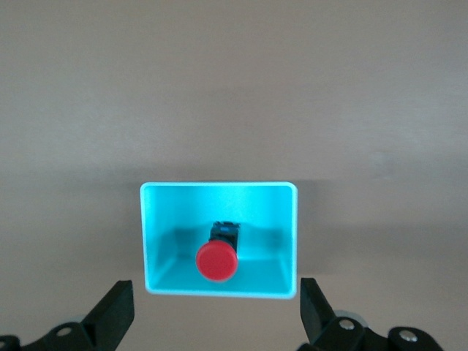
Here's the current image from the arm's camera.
how far forward must the claw go to be level with the red button
Round it. 9 centimeters
